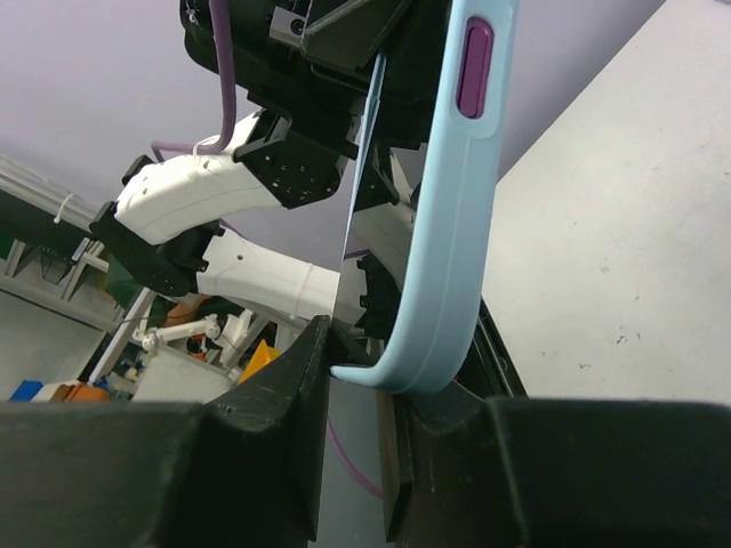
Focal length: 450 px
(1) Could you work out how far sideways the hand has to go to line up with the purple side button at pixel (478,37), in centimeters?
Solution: right 2.4 cm
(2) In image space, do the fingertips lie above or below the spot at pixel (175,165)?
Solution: below
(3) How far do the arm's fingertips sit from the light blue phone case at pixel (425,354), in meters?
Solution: about 0.074 m
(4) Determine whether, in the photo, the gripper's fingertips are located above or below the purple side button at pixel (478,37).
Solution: below
